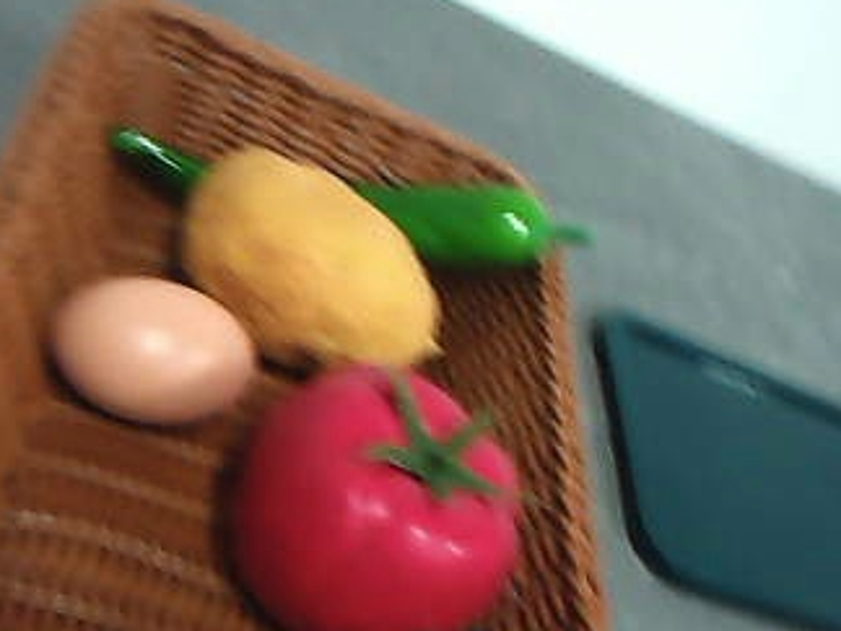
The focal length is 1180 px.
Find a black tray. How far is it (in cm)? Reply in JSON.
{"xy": [834, 515], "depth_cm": 55.1}
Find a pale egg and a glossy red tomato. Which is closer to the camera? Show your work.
Pale egg: pixel (151, 349), depth ≈ 33.7 cm
Glossy red tomato: pixel (372, 515), depth ≈ 29.9 cm
Compare the depths: 29.9 < 33.7
Closer to the camera: glossy red tomato
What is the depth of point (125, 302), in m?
0.337
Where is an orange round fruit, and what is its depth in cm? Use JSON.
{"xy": [307, 255], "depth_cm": 37.3}
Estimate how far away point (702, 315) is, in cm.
62.6
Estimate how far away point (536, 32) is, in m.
0.766
